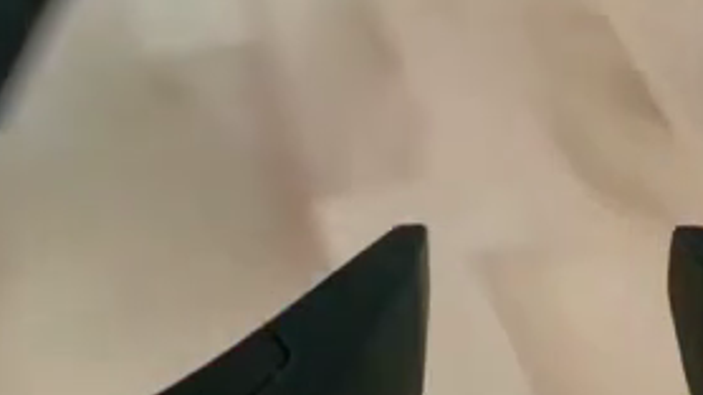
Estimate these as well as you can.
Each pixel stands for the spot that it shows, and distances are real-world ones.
The distance from the spot at pixel x=562, y=338 to the spot at pixel x=519, y=62 is 0.116 metres.
The distance from the camera to the spot at pixel x=312, y=153 comes out to 0.296 metres.
Going straight from the spot at pixel x=628, y=188 to the spot at pixel x=438, y=97 covers 0.079 metres.
The spot at pixel x=562, y=338 sits 0.258 metres from the camera.
The range from the camera to the spot at pixel x=147, y=239 is 0.280 metres.
From where the picture was taken, the spot at pixel x=438, y=97 is about 0.309 metres away.
In camera coordinates, the spot at pixel x=628, y=188 has a depth of 0.286 metres.
